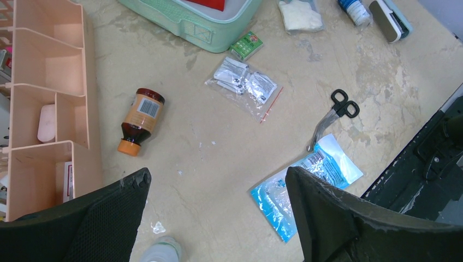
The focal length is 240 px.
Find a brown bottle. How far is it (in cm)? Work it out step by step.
Location: (138, 124)
Endpoints: (125, 153), (153, 91)
Size in the image = sqrt((153 - 125)**2 + (153 - 91)**2) = 68 px
True size ~ 9.9 cm
Distance from the camera = focal length * true size / size in the image = 240 * 9.9 / 68 = 34.9 cm
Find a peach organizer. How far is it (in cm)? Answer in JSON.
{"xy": [50, 28], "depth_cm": 37.7}
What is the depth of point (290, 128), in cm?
41.7
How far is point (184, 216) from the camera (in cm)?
34.7
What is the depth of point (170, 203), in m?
0.349
